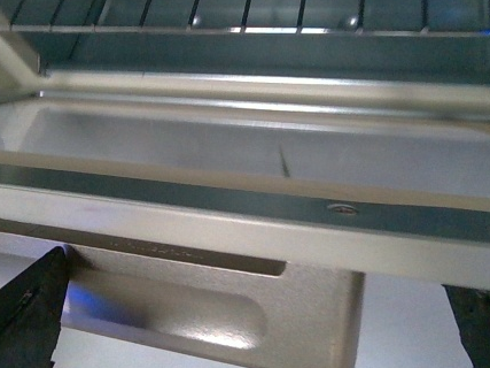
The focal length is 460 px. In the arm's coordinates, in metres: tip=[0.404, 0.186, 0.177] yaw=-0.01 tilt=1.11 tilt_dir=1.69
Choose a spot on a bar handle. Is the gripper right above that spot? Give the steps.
Bar handle: at (131, 297)
Going straight down, the gripper lands at: (246, 260)
Error right in the image ≈ -0.024 m
Error up in the image ≈ -0.008 m
Image right, in the arm's axes = (cos(yaw), sin(yaw)) = (cos(-0.01), sin(-0.01)) = (1.000, -0.010)
Image up, in the arm's axes = (-sin(yaw), cos(yaw)) = (0.010, 1.000)
Move = error right × image right + error up × image up = -0.024 × (1.000, -0.010) + (-0.008) × (0.010, 1.000) = (-0.024, -0.008) m
New position = tip + move = (0.404, 0.186) + (-0.024, -0.008) = (0.380, 0.178) m
Length of the move = √((-0.024)² + (-0.008)²) = 0.025 m
Lined up (within 0.02 m)? 0.025 ≥ 0.02, so no
